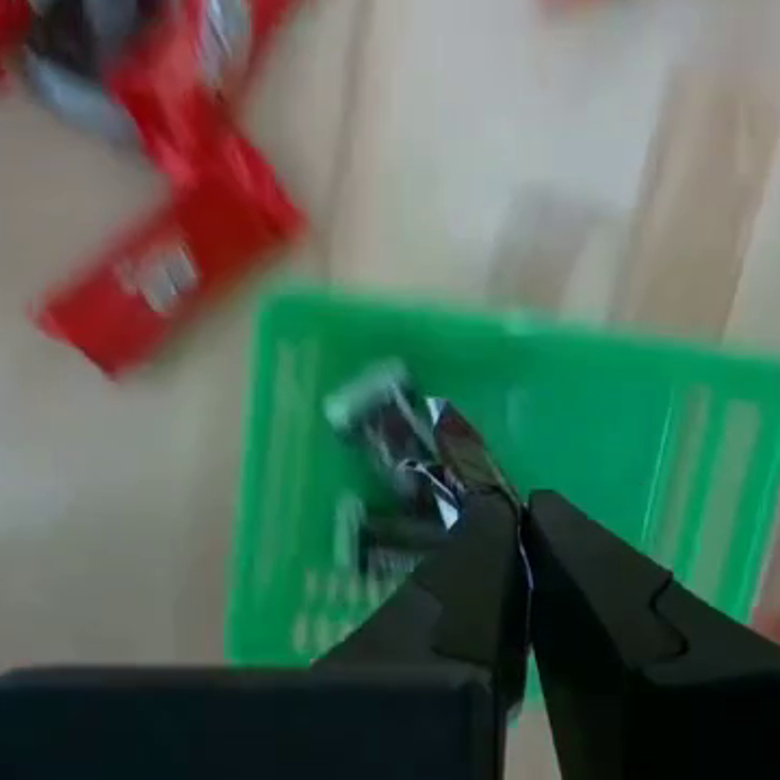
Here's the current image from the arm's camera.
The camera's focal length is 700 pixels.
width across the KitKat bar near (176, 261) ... 3.0 cm
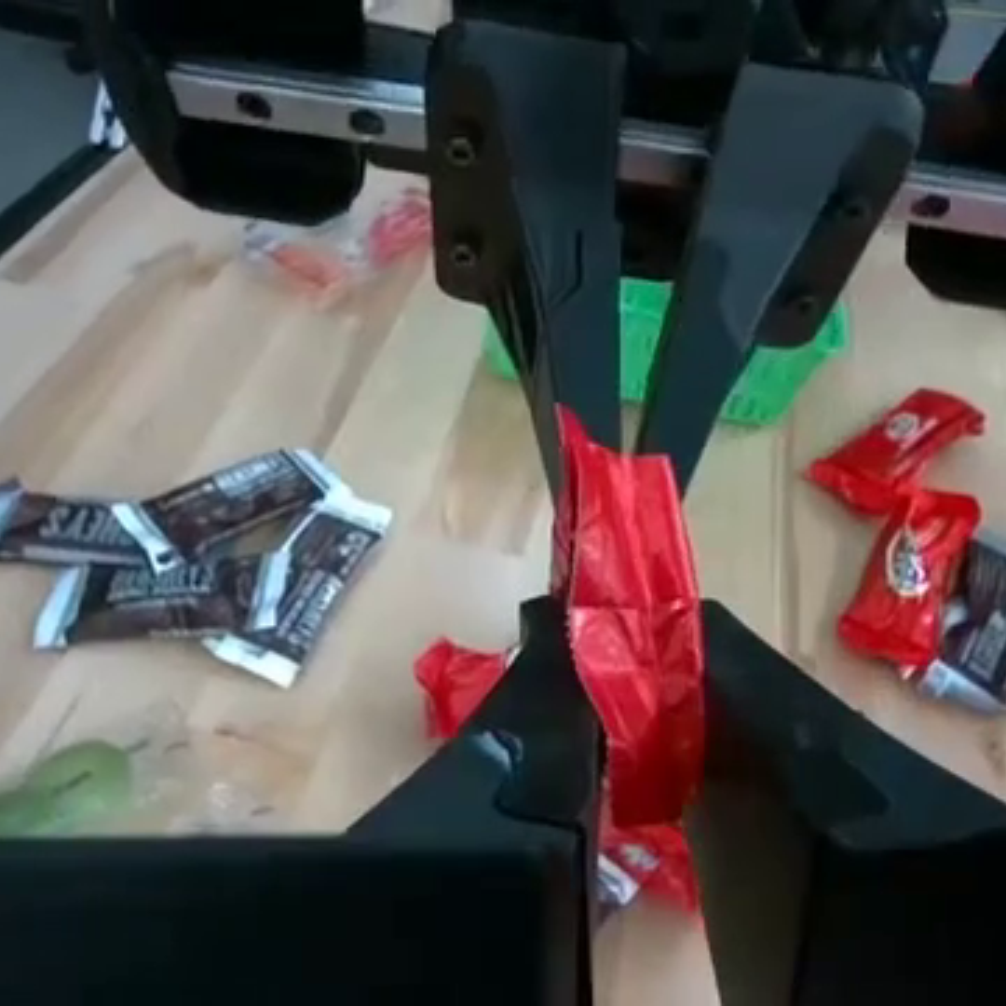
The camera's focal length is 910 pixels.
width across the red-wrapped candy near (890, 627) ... 2.8 cm
